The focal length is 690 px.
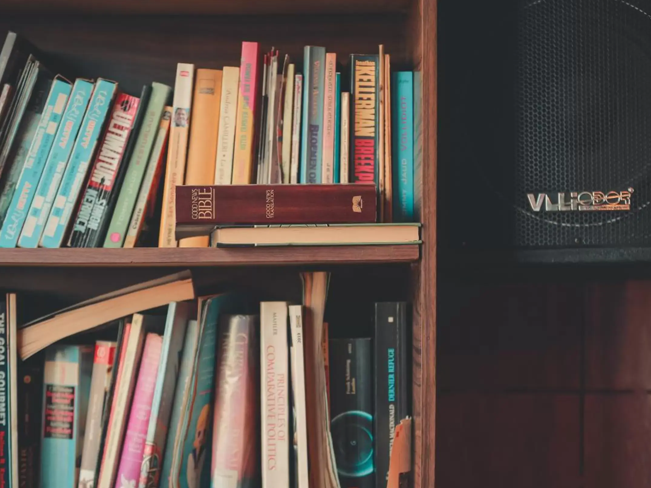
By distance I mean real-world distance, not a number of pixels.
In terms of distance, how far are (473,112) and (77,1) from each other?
0.65 m

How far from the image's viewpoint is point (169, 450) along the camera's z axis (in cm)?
102

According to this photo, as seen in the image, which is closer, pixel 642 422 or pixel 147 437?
pixel 147 437

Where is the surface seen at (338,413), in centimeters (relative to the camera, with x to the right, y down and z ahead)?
(2, 25, 102)

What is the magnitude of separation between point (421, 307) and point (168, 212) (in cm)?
41

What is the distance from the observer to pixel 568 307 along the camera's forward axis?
4.09ft

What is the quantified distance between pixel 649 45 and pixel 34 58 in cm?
91

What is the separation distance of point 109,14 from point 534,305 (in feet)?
2.98

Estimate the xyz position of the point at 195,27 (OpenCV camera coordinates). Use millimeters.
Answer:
(-229, -379, 1208)

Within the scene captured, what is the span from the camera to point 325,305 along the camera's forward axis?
103 centimetres

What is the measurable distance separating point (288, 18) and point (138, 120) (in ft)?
1.11

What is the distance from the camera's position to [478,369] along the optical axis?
1249 mm

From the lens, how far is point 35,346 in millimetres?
1047

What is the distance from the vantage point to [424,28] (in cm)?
94

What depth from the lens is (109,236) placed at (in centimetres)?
104

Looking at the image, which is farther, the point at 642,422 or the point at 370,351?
the point at 642,422

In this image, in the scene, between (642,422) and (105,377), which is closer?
(105,377)

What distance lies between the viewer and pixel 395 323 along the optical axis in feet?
3.33

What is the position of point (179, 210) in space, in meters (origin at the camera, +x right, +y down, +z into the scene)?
(-0.20, -0.05, 0.95)

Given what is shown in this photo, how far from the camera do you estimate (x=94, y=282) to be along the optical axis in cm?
121

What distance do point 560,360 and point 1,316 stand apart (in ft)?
3.08
